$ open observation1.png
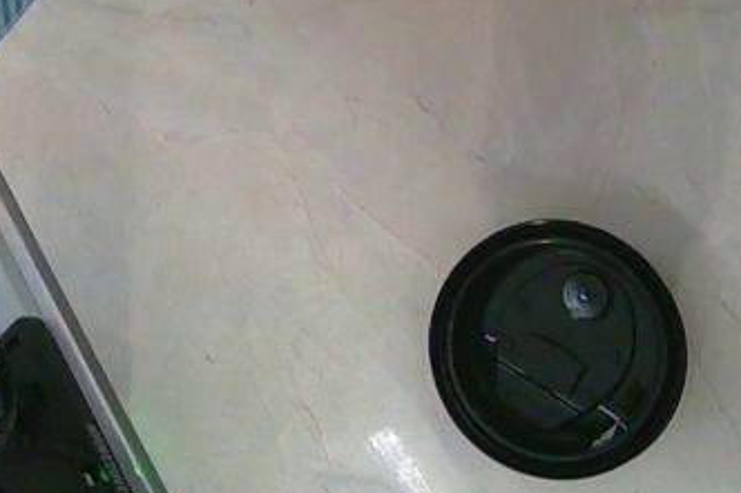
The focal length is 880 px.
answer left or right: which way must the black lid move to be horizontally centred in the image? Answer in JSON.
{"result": "left"}
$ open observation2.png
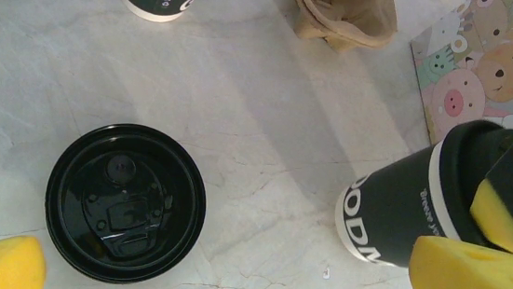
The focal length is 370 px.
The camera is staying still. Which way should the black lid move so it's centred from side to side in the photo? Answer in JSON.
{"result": "right"}
